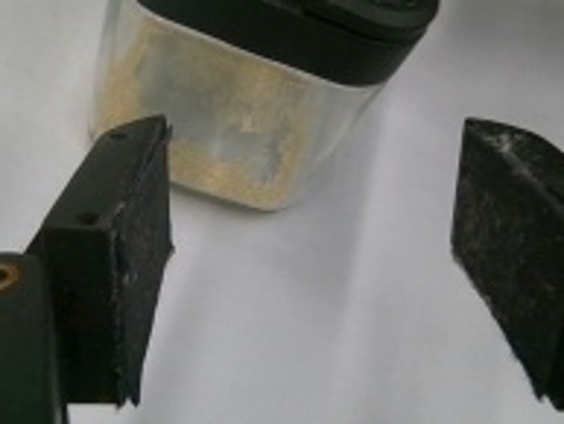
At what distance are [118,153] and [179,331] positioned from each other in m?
0.094

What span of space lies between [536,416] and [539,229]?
14.3 centimetres

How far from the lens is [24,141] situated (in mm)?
186

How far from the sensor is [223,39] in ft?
0.465

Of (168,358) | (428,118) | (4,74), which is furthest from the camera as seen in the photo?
(428,118)

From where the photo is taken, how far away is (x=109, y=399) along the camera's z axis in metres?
0.081

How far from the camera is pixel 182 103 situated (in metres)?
0.160

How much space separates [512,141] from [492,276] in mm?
21

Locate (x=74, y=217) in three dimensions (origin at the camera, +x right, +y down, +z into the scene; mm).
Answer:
(-25, 1, 75)

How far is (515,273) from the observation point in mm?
91

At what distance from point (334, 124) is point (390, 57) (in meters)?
0.027

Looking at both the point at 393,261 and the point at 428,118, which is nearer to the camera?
the point at 393,261

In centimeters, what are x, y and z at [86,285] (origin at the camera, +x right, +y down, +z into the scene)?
(-2.3, 0.9, 7.5)

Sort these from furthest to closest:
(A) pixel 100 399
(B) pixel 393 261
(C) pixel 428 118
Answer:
1. (C) pixel 428 118
2. (B) pixel 393 261
3. (A) pixel 100 399

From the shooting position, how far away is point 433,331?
8.17 inches

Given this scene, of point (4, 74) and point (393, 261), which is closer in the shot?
point (4, 74)

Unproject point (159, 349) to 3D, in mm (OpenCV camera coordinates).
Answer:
(-33, 36, 172)

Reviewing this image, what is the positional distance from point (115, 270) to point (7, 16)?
166 mm

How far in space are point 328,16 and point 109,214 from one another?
3.15 inches

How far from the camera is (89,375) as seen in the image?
3.13 inches

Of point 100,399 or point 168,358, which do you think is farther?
point 168,358

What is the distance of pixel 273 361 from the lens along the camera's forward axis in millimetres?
182

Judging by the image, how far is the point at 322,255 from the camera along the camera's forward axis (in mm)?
206
